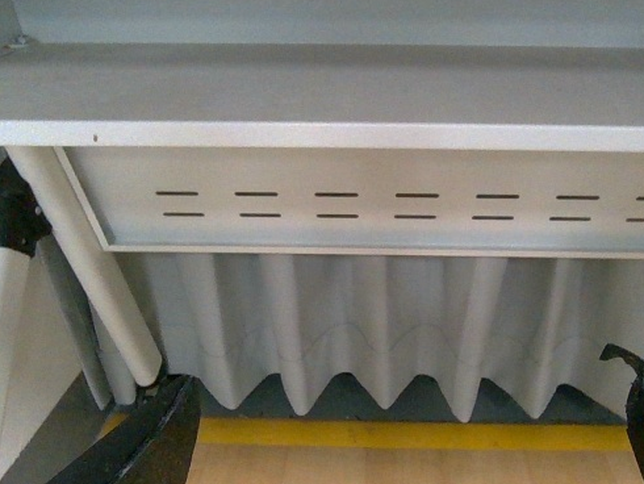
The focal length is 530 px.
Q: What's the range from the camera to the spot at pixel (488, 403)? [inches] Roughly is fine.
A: 31 inches.
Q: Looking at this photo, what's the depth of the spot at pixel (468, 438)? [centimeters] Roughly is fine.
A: 76 centimeters.
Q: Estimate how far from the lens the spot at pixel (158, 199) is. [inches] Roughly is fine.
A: 23 inches.
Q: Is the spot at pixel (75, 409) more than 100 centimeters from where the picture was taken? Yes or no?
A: No.
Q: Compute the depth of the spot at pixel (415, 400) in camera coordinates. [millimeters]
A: 811 millimeters.
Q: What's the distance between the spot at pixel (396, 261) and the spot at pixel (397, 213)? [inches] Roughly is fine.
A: 6 inches.
